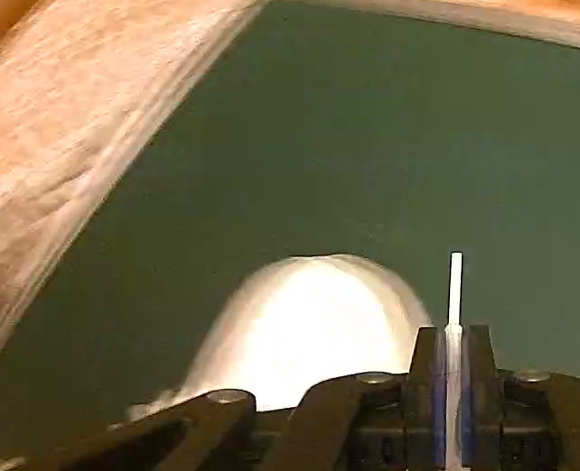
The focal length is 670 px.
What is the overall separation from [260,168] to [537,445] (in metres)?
0.40

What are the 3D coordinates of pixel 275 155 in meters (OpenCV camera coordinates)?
(-0.011, -0.056, 0.469)

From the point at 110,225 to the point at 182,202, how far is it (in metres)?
0.07

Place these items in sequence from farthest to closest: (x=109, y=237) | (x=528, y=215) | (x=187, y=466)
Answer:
(x=109, y=237) > (x=528, y=215) > (x=187, y=466)

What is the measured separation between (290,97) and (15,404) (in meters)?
0.32

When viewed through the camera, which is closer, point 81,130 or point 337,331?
point 337,331

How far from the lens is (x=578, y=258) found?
0.32 meters

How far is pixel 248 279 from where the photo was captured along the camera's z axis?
42.4cm

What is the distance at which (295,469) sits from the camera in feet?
0.23

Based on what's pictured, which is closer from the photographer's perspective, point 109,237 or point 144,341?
point 144,341

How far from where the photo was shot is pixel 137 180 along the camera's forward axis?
1.770ft

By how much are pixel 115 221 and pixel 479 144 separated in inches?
11.60

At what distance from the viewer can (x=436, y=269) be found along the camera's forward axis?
35.7 cm

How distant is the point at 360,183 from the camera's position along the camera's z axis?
0.42 m

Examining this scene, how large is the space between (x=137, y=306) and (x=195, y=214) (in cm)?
7.8

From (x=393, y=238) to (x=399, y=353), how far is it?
0.236 ft

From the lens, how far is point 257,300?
411mm

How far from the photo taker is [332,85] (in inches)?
18.86

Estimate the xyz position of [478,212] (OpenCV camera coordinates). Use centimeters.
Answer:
(10.4, -1.3, 36.2)

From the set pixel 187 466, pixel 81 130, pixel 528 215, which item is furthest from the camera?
pixel 81 130

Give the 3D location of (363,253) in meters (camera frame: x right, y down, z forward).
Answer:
(0.043, 0.011, 0.388)

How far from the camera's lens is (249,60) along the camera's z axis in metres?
0.55

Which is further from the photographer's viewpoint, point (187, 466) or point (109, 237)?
point (109, 237)
